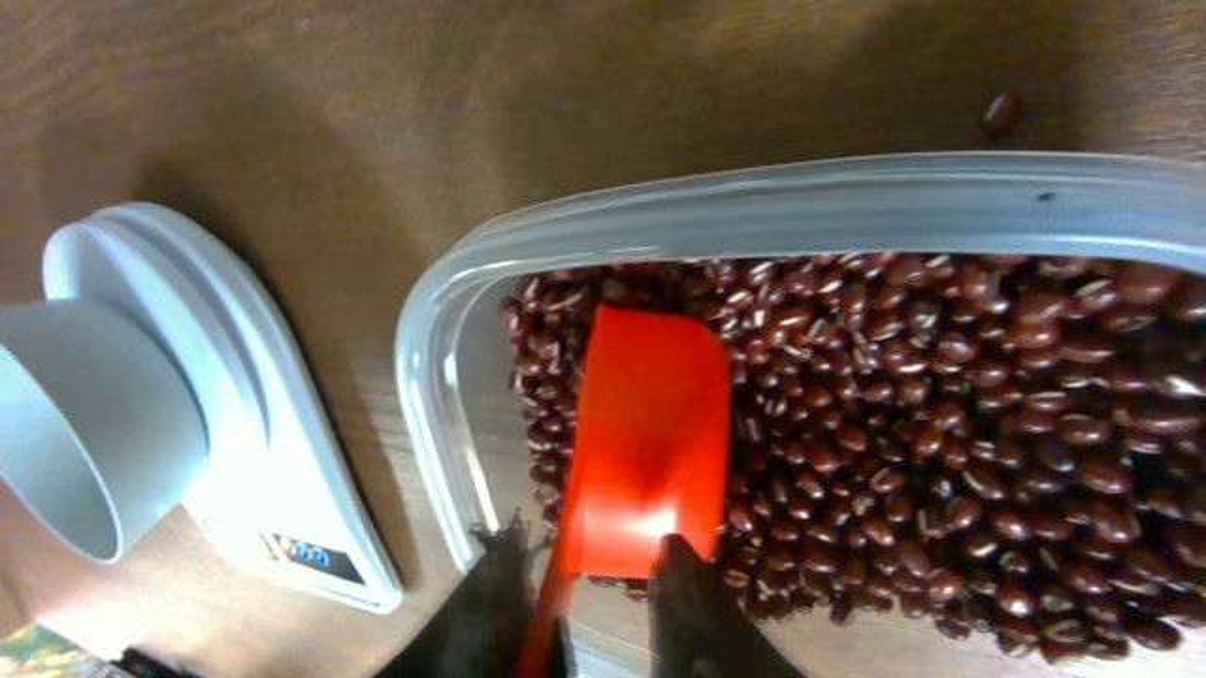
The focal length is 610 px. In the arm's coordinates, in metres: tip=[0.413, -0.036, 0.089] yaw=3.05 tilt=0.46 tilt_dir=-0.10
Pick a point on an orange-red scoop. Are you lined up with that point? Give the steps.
Orange-red scoop: at (651, 451)
Where the gripper would land: (640, 497)
Offset right in the picture ≈ -0.001 m
Offset up in the picture ≈ 0.006 m
Picture right, in the arm's axes = (cos(yaw), sin(yaw)) = (cos(3.05), sin(3.05)) = (-0.996, 0.091)
Picture up, in the arm's axes = (-sin(yaw), cos(yaw)) = (-0.091, -0.996)
Move = offset right × picture right + offset up × picture up = -0.001 × (-0.996, 0.091) + 0.006 × (-0.091, -0.996) = (0.000, -0.006) m
Goal = tip + move = (0.413, -0.036) + (0.000, -0.006) = (0.413, -0.042) m
Length of the move = √(0.000² + (-0.006)²) = 0.006 m
Lined up (within 0.02 m)? 0.006 < 0.02, so yes
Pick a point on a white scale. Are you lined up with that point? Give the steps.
White scale: at (136, 260)
Where the gripper would land: (640, 497)
Offset right in the picture ≈ -0.242 m
Offset up in the picture ≈ -0.001 m
Picture right, in the arm's axes = (cos(yaw), sin(yaw)) = (cos(3.05), sin(3.05)) = (-0.996, 0.091)
Picture up, in the arm's axes = (-sin(yaw), cos(yaw)) = (-0.091, -0.996)
Move = offset right × picture right + offset up × picture up = -0.242 × (-0.996, 0.091) + (-0.001) × (-0.091, -0.996) = (0.241, -0.021) m
Goal = tip + move = (0.413, -0.036) + (0.241, -0.021) = (0.654, -0.057) m
Length of the move = √(0.241² + (-0.021)²) = 0.242 m
Lined up (within 0.02 m)? 0.242 ≥ 0.02, so no
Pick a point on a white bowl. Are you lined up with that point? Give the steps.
White bowl: at (102, 432)
Where the gripper would land: (640, 497)
Offset right in the picture ≈ -0.218 m
Offset up in the picture ≈ -0.053 m (as if seen from straight overhead; perspective puts the point's pixel above the landing spot)
Picture right, in the arm's axes = (cos(yaw), sin(yaw)) = (cos(3.05), sin(3.05)) = (-0.996, 0.091)
Picture up, in the arm's axes = (-sin(yaw), cos(yaw)) = (-0.091, -0.996)
Move = offset right × picture right + offset up × picture up = -0.218 × (-0.996, 0.091) + (-0.053) × (-0.091, -0.996) = (0.222, 0.033) m
Goal = tip + move = (0.413, -0.036) + (0.222, 0.033) = (0.635, -0.003) m
Length of the move = √(0.222² + 0.033²) = 0.224 m
Lined up (within 0.02 m)? 0.224 ≥ 0.02, so no
